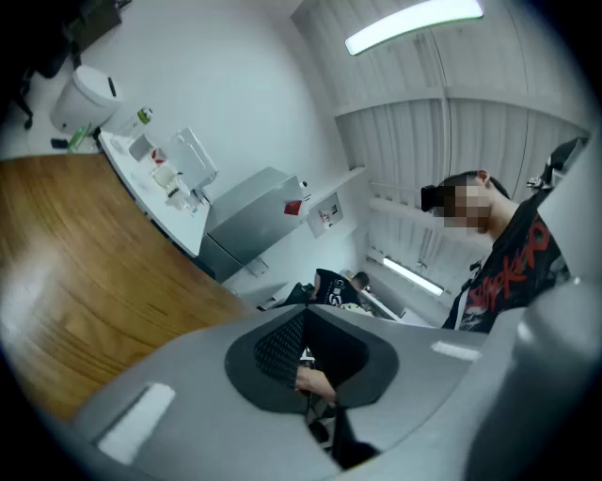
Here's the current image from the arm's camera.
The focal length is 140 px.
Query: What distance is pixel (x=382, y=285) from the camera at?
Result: 3.2 m.
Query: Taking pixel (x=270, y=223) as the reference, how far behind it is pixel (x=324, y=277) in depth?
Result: 0.4 m.
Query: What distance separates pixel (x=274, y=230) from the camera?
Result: 1.3 m.
